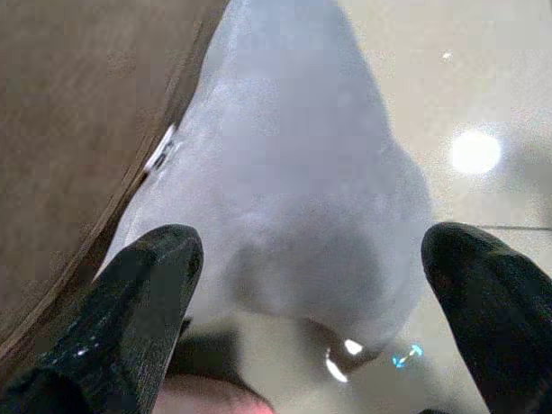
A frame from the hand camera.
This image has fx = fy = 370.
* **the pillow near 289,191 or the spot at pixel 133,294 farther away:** the pillow near 289,191
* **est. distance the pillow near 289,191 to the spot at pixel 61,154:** 13.0 cm
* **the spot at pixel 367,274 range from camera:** 28.6 cm
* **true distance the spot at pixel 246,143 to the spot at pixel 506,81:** 57.2 cm
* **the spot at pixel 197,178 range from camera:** 20.2 cm
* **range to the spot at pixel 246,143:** 21.2 cm
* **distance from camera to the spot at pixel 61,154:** 20.7 cm
